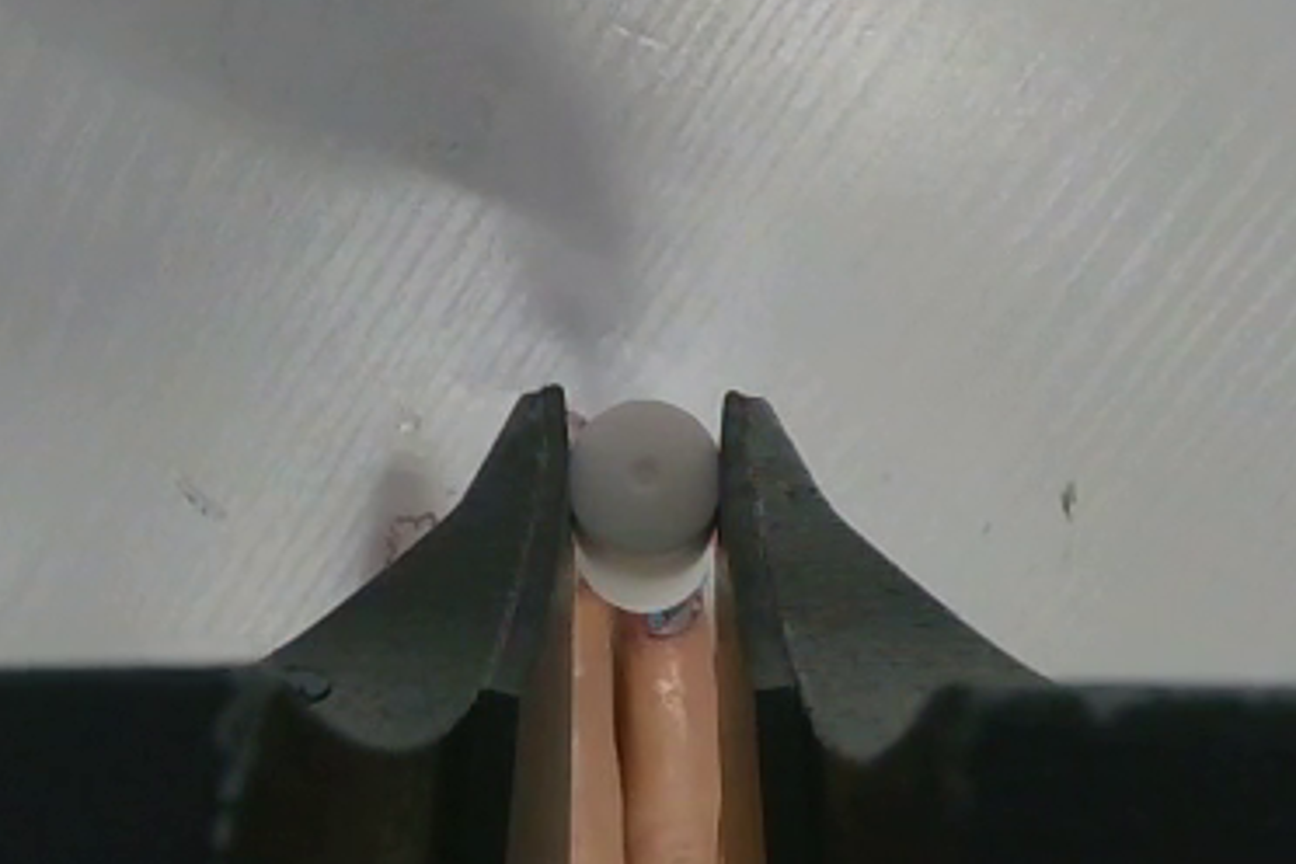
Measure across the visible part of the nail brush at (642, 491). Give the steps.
Physical span ≈ 2.2 cm
Edges: (642, 402), (642, 611)
Span in the image = 611 − 402 = 209 px
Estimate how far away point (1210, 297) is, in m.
0.20
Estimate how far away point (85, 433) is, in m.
0.17
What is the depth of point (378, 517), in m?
0.19
